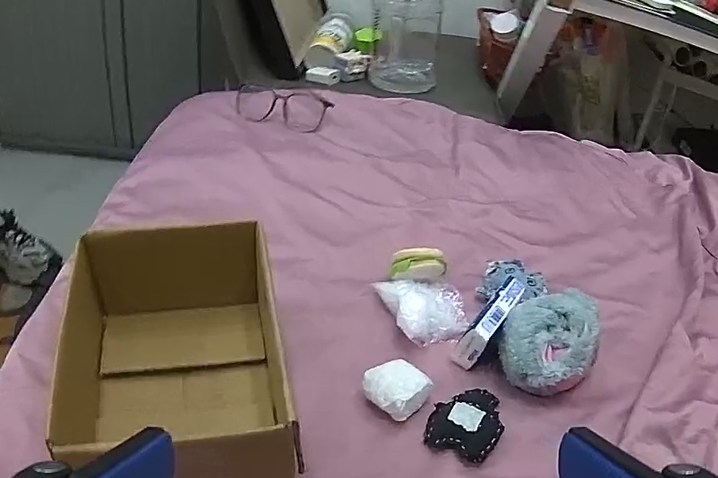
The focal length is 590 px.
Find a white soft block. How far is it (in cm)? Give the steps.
Location: (396, 388)
Edge pixels: (370, 368), (421, 406)
Apparent size = sqrt((421 - 370)^2 + (406 - 368)^2) = 64 px
Physical size: about 5.0 cm
Distance = focal length * physical size / apparent size = 590 * 5.0 / 64 = 46.1 cm
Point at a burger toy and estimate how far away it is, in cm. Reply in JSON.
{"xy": [419, 262], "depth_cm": 54.7}
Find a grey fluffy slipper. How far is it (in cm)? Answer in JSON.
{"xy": [548, 341], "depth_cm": 45.6}
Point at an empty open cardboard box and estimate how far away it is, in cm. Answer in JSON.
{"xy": [173, 350], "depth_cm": 48.3}
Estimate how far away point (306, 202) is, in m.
0.657
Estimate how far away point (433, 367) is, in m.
0.500
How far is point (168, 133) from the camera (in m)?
0.739
